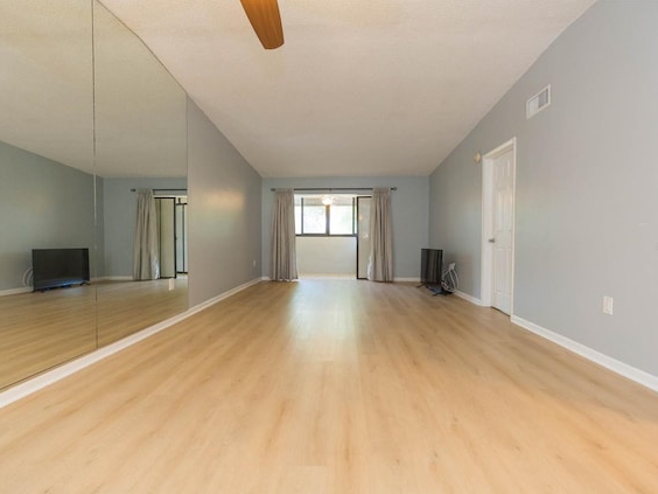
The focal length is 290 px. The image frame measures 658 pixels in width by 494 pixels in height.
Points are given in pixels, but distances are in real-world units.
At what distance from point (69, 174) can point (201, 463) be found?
218 cm

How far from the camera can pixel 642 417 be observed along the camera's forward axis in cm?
142

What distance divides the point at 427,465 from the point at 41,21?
10.8ft

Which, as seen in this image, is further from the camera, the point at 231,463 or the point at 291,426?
the point at 291,426

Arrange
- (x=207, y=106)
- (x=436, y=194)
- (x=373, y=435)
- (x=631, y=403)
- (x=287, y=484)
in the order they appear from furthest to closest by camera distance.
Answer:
(x=436, y=194), (x=207, y=106), (x=631, y=403), (x=373, y=435), (x=287, y=484)

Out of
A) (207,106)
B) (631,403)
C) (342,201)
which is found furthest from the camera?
(342,201)

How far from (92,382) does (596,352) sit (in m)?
3.28

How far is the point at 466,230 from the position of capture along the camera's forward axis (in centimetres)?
447

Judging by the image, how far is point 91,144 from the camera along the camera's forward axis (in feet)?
7.12

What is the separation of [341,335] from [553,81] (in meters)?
2.82

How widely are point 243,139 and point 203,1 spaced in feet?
8.25

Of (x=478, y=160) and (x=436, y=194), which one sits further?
(x=436, y=194)

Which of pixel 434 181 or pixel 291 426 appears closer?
pixel 291 426

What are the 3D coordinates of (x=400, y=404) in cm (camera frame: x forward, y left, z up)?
(150, -37, -81)

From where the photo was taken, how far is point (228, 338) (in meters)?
2.54

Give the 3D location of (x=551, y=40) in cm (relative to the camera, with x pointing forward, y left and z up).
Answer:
(242, -182, 169)

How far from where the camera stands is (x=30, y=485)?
0.97m

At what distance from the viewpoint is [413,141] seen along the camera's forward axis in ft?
15.2

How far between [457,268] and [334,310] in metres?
2.33

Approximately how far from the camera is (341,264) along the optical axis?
8.04m

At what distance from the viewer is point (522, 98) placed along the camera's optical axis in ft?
9.60

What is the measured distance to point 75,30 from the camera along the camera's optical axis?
2.02 meters

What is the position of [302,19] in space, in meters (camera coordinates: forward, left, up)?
(2.16, 0.20, 1.69)
